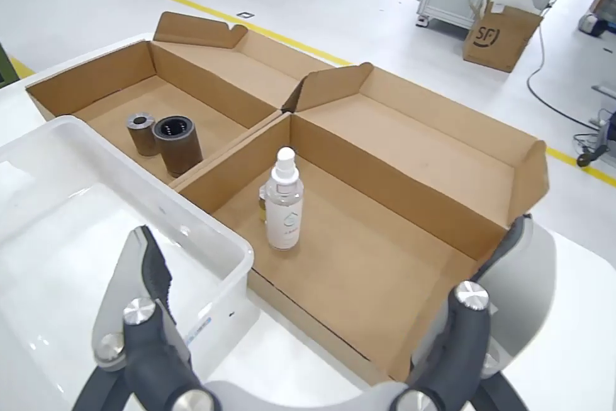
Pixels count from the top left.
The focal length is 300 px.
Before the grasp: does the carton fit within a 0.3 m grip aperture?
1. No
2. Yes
1.
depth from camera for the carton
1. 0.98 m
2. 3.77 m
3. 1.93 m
3.
